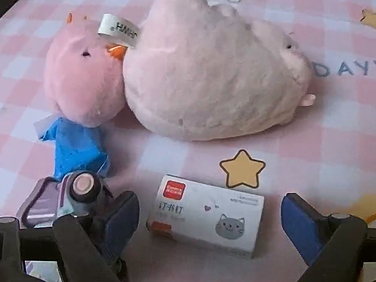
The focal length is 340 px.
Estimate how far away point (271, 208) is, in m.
0.18
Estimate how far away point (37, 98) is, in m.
0.24
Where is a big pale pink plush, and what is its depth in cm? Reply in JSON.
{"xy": [216, 76], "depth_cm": 15.8}
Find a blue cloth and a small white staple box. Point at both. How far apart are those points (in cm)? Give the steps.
Blue cloth: at (77, 146), depth ~ 18.1 cm
Small white staple box: at (206, 216), depth ~ 16.4 cm
Gap across the image ~ 8.0 cm
Depth gap = 18.1 - 16.4 = 1.7 cm
Distance = sqrt(gap across the image**2 + depth gap**2) = sqrt(8.0**2 + 1.7**2) = 8.2 cm
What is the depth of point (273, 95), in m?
0.17
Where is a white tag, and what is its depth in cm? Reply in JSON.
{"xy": [117, 25], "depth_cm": 15.1}
